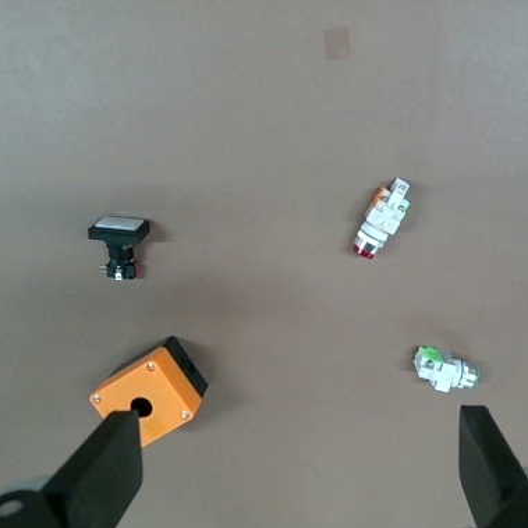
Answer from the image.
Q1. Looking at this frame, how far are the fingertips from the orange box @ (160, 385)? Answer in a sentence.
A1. From the fingertips, the distance to the orange box comes to 39.5 cm.

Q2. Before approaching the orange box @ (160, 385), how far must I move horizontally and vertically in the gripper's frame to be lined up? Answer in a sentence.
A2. To center the orange box @ (160, 385) on the tool axis, the gripper moves 15.8 cm to the left and 12.9 cm down.

